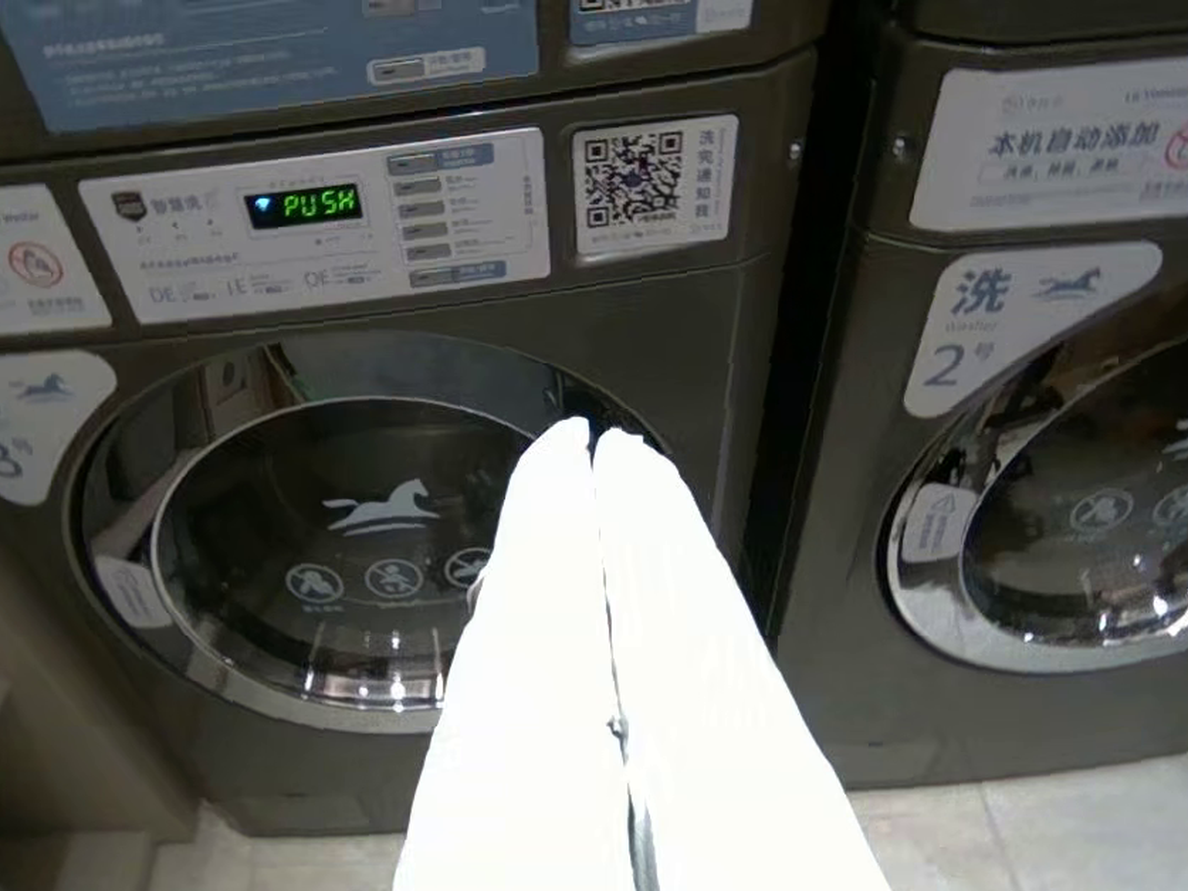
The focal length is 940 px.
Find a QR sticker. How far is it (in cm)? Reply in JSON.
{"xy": [653, 168], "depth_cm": 58.0}
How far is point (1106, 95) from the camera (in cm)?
55.1
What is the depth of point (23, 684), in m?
0.979
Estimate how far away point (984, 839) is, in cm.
120.8
